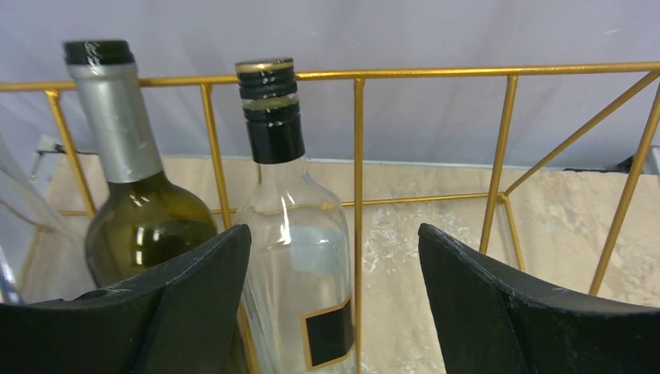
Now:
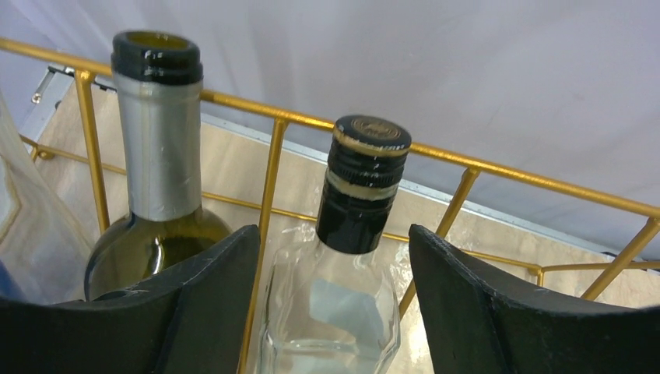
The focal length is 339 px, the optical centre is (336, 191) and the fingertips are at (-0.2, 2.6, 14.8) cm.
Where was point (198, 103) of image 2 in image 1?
[137, 84]
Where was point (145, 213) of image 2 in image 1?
[117, 178]
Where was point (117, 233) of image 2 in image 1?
[103, 209]
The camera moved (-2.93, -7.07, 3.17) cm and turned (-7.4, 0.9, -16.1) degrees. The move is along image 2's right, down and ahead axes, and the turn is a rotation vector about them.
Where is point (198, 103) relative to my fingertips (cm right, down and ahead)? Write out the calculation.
In image 1: (137, 84)
Lens distortion: small
With the camera's turn undone = (137, 84) rotated by (7.4, -0.9, 16.1) degrees = (164, -24)
Shift in y = -24 − 103 = -127 px
Pixels from centre = -24 − 191 = -215 px
Depth = (focal length × move down − pixels from centre × move ahead) ÷ shift = (339 × (-7.07) − (-215) × 3.17) ÷ (-127) = (-2396.73 − (-681.55)) ÷ (-127) = -1715.18 ÷ (-127) = 13.5 cm
Right of the camera = (x − centre x) × depth ÷ focal length = (198 − 336) × 13.5 ÷ 339 = -5.5 cm
Down from the camera = (y − centre y) × depth ÷ focal length = (103 − 191) × 13.5 ÷ 339 = -3.5 cm
Offset = (right, down, depth) − fingertips = (-5.5, -3.5, 13.5) − (-0.2, 2.6, 14.8) = (-5.3, -6.1, -1.3) cm
Between the fingers? no
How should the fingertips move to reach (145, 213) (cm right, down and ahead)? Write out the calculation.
In image 1: (117, 178)
Lens distortion: small
With the camera's turn undone = (117, 178) rotated by (7.4, -0.9, 16.1) degrees = (123, 70)
Shift in y = 70 − 213 = -143 px
Pixels from centre = 70 − 191 = -121 px
Depth = (focal length × move down − pixels from centre × move ahead) ÷ shift = (339 × (-7.07) − (-121) × 3.17) ÷ (-143) = (-2396.73 − (-383.57)) ÷ (-143) = -2013.16 ÷ (-143) = 14.1 cm
Right of the camera = (x − centre x) × depth ÷ focal length = (145 − 336) × 14.1 ÷ 339 = -7.9 cm
Down from the camera = (y − centre y) × depth ÷ focal length = (213 − 191) × 14.1 ÷ 339 = 0.9 cm
Offset = (right, down, depth) − fingertips = (-7.9, 0.9, 14.1) − (-0.2, 2.6, 14.8) = (-7.7, -1.7, -0.7) cm
Between the fingers? no
